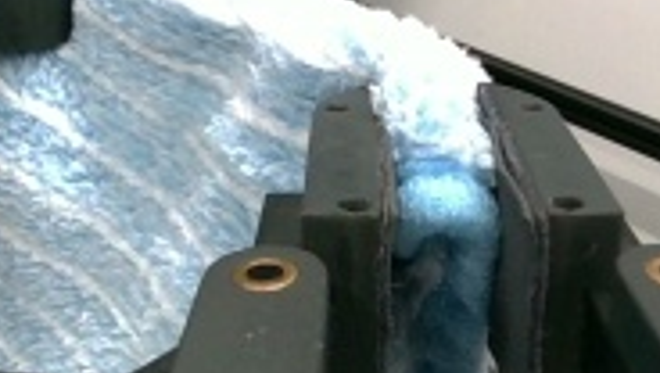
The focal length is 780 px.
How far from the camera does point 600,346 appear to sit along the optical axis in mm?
76

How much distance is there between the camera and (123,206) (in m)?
0.162

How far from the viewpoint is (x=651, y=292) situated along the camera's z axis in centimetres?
6.6

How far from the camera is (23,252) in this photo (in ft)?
0.555

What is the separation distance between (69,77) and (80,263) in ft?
0.128

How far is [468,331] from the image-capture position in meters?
0.091

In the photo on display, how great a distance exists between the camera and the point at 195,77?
0.490ft

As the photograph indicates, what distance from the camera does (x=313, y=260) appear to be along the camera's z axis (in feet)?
0.237

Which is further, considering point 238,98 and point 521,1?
point 521,1

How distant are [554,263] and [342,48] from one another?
0.172ft

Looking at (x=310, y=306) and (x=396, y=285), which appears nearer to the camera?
(x=310, y=306)

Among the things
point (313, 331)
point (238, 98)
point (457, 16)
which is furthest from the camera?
point (457, 16)

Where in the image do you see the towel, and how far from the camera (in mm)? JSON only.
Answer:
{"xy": [145, 191], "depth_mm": 160}

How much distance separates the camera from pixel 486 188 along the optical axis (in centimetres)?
9.4

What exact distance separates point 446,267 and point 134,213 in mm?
88

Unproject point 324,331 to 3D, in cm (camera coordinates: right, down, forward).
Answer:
(0.0, 1.1, 6.3)

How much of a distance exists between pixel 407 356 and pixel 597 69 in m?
1.287

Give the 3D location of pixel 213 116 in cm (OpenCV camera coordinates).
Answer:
(-2.1, -1.3, 14.5)
